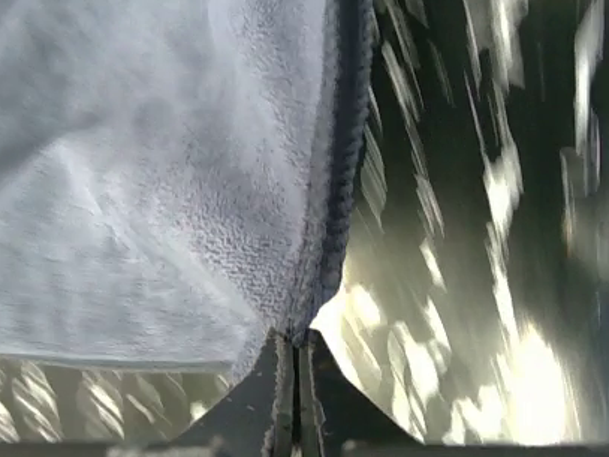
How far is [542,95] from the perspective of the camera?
30.1 centimetres

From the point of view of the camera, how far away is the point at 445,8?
1.029 ft

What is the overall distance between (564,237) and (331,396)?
0.247 meters

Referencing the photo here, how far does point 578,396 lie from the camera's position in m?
0.310

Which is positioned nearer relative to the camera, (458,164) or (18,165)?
(458,164)

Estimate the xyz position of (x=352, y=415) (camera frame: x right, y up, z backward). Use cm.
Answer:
(0.7, -2.8, -8.8)

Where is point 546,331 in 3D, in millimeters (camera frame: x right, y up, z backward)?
(131, -56, -312)

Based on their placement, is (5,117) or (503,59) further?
(5,117)

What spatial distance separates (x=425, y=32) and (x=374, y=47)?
0.028 metres

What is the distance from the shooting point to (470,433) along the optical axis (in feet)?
1.096

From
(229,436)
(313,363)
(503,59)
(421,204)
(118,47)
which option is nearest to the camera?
(229,436)

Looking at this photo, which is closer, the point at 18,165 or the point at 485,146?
the point at 485,146

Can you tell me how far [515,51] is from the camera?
303 mm

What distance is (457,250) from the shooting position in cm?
32.5

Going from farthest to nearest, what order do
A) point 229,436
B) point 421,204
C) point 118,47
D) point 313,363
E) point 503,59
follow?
point 118,47 > point 421,204 > point 503,59 > point 313,363 > point 229,436

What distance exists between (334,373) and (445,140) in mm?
238

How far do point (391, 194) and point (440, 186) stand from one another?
0.028m

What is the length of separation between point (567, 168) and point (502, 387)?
124mm

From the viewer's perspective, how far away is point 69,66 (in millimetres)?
389

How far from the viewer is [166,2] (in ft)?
1.188

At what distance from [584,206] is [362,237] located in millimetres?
119

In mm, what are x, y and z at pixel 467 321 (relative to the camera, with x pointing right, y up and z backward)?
(92, -52, -327)

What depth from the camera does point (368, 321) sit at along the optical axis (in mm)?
349
